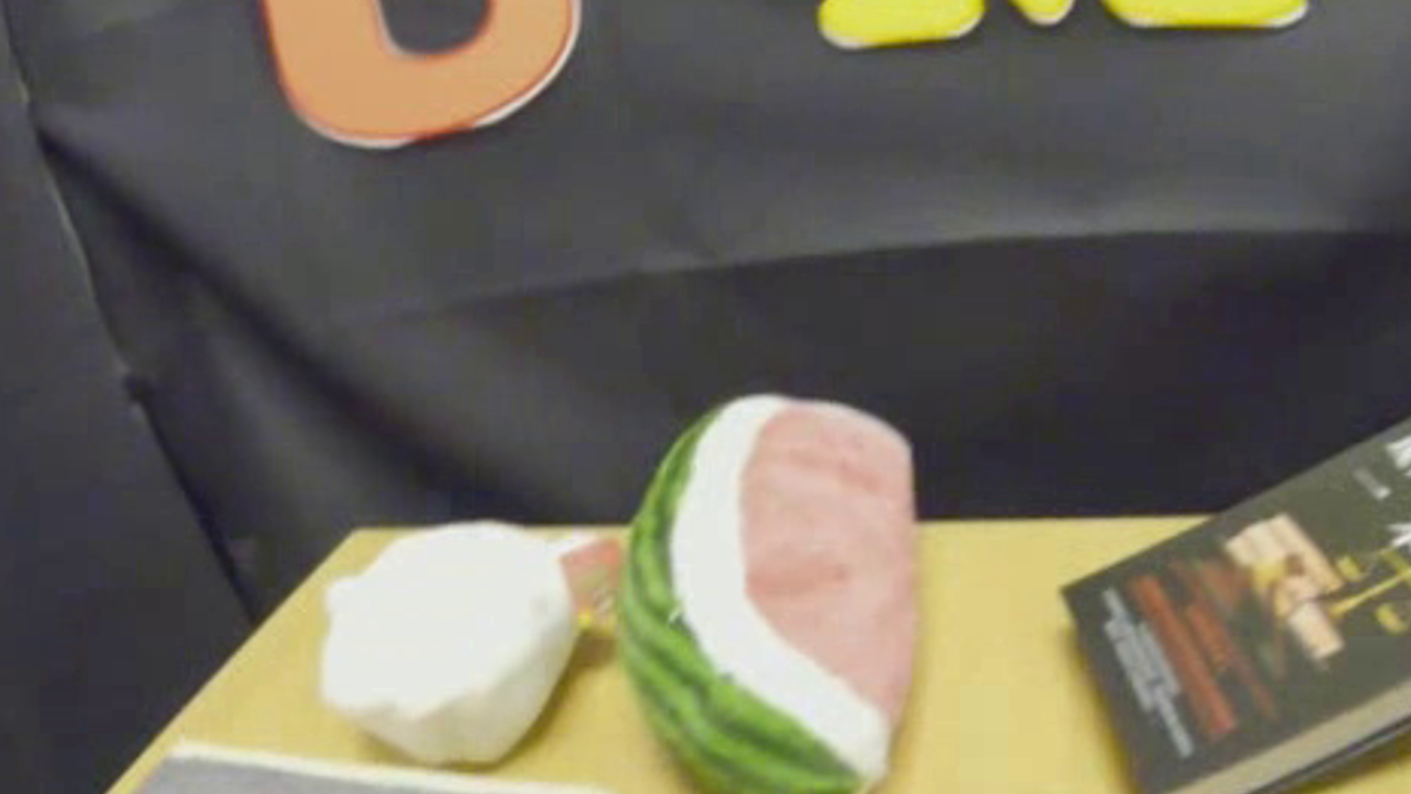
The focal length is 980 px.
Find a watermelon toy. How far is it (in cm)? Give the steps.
Location: (770, 534)
Edges: (619, 604), (915, 604)
Apparent size = 915 - 619 = 296 px
Real size ≈ 13.9 cm
Distance from the camera = focal length · real size / apparent size = 980 · 13.9 / 296 = 46.0 cm
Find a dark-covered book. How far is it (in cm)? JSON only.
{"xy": [1348, 601], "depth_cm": 38.7}
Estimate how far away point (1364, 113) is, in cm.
51.4
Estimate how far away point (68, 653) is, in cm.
85.4
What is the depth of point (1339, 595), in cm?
39.4
